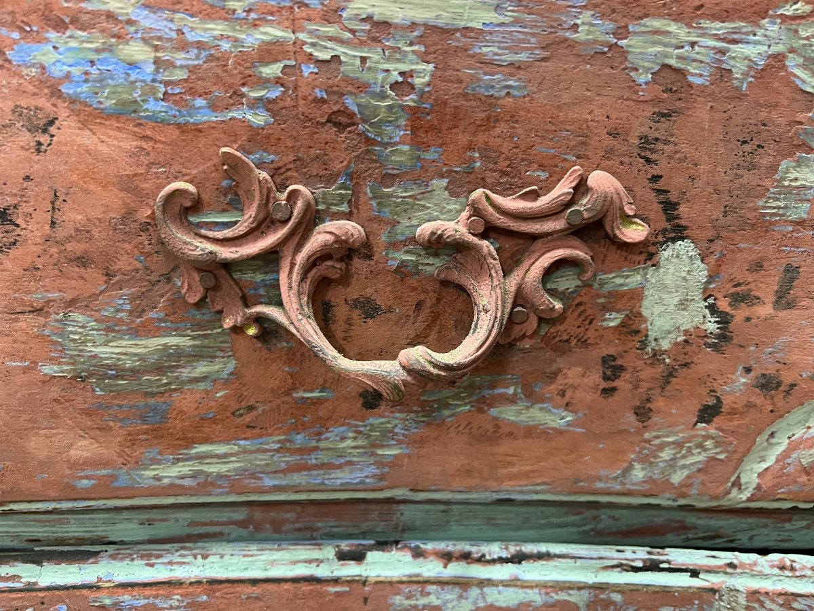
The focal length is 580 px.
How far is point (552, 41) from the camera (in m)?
0.141
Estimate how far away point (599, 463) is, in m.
0.167
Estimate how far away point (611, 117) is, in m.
0.144
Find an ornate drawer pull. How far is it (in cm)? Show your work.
Location: (338, 237)
Edge pixels: (184, 262), (644, 237)
Size in the image = √((644 - 184)² + (262 - 237)²) = 461 px
Actual size ≈ 11.5 cm
Distance = focal length × actual size / size in the image = 580 × 11.5 / 461 = 14.5 cm
